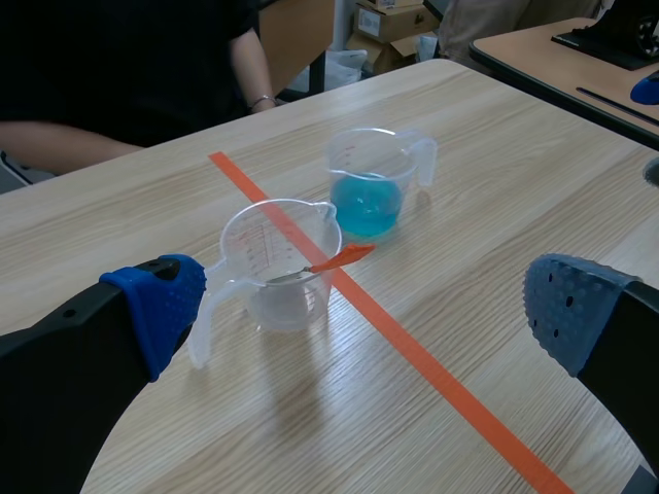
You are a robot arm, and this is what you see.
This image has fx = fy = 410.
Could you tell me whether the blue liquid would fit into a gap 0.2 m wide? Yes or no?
Yes
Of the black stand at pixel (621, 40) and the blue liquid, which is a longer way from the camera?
The black stand
